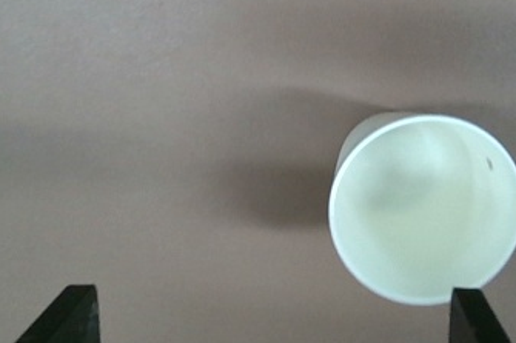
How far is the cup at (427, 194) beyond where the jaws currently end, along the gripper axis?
14 centimeters

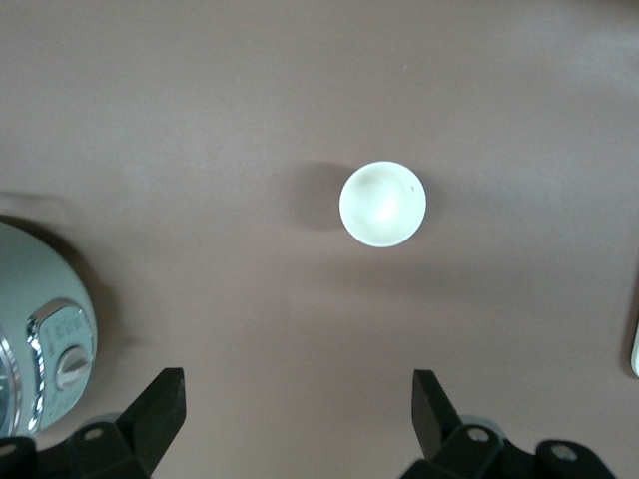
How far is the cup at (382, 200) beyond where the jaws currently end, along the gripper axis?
22 centimeters

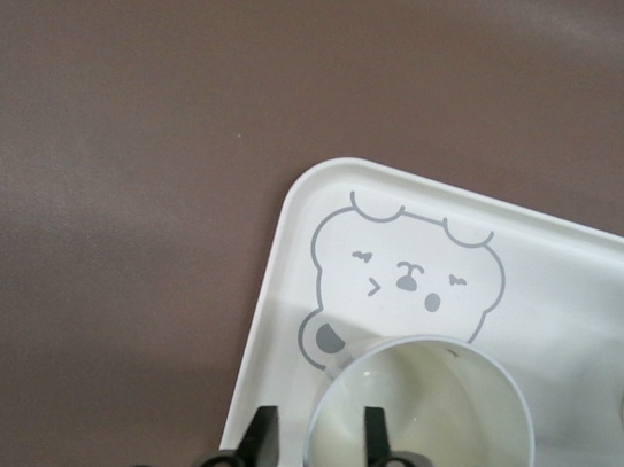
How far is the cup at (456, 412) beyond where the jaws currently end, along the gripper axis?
3 centimeters

